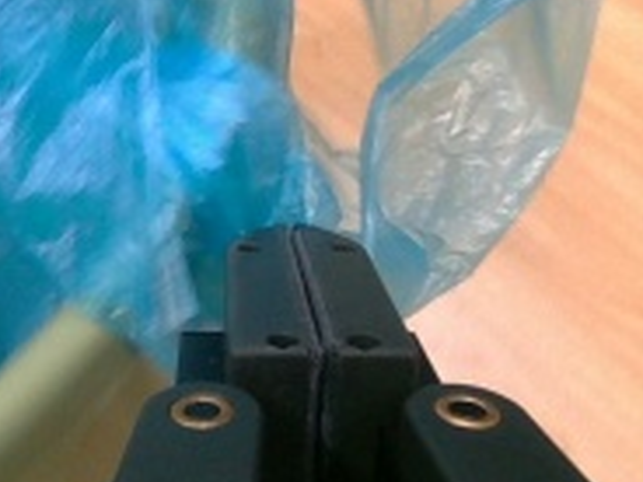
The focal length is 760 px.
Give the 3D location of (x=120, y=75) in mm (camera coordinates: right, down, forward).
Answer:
(-37, -31, 137)

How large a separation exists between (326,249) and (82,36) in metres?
0.07

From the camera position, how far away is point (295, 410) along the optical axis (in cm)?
7.9

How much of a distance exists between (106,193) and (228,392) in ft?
0.21

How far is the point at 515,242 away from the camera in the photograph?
0.33 metres

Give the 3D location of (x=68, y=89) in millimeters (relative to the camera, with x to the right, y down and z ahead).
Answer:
(-48, -29, 139)

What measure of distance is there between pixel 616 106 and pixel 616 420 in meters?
0.15

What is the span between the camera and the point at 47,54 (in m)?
0.14

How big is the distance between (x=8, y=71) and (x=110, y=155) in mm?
32

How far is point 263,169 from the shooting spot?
135 mm

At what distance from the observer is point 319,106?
0.37 m

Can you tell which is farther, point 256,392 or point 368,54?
point 368,54

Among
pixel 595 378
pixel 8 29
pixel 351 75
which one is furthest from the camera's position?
pixel 351 75

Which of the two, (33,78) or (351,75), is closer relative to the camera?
(33,78)

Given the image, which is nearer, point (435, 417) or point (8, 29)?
point (435, 417)

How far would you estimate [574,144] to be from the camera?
351 millimetres

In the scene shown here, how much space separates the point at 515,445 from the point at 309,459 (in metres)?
0.02

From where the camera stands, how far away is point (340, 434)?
0.262 feet

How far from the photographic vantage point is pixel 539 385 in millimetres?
291

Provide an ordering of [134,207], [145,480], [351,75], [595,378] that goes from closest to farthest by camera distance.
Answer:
[145,480] → [134,207] → [595,378] → [351,75]

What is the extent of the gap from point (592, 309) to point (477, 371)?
0.05m

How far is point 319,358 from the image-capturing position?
0.259 ft

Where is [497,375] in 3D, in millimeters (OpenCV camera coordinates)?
(64, 50, 294)
